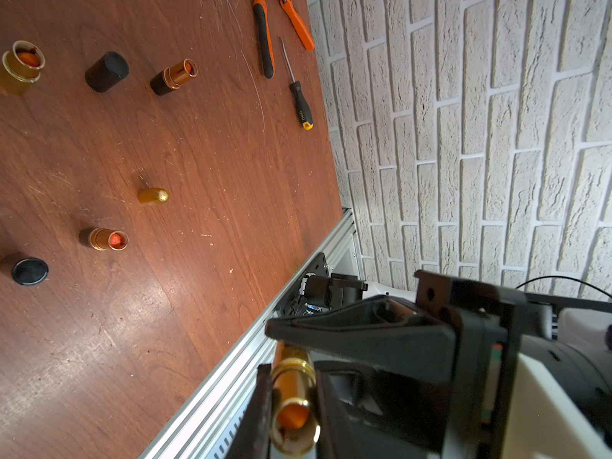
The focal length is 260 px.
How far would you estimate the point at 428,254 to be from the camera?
732mm

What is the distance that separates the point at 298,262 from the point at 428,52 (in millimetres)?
480

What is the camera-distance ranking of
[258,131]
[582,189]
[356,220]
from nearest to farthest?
[258,131] → [582,189] → [356,220]

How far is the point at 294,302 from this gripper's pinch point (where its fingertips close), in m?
0.448

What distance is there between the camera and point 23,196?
8.22 inches

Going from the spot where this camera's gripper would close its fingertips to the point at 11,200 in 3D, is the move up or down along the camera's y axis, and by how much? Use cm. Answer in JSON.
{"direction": "up", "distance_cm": 7.6}

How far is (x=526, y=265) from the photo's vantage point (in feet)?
2.029

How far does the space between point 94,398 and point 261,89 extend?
1.495 ft

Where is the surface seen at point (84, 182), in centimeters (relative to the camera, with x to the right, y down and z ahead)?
(-21.7, -4.3, 24.4)

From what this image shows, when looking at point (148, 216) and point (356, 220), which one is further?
point (356, 220)

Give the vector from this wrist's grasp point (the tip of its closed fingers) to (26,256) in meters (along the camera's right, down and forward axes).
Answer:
(-0.235, -0.032, 0.116)

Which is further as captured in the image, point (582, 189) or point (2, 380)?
point (582, 189)

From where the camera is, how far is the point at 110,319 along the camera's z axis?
0.264 m

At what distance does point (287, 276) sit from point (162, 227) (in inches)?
10.74

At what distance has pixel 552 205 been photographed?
548 mm

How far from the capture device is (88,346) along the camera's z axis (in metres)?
0.248

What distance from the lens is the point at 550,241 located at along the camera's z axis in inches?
22.67

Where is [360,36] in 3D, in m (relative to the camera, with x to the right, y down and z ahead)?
(0.119, -0.398, 0.583)

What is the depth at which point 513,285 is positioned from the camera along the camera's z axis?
0.651 meters

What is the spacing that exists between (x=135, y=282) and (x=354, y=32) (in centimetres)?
63.1

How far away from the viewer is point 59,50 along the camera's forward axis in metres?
0.228

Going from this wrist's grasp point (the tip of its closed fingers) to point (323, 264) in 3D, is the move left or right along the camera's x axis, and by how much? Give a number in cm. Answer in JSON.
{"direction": "right", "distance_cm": 4.5}

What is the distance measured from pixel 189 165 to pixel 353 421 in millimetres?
326

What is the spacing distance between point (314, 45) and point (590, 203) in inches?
24.56

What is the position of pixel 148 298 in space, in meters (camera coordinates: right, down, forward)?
(-0.187, 0.077, 0.296)

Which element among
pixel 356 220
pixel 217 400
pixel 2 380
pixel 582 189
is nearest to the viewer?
pixel 2 380

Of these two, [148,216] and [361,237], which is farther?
[361,237]
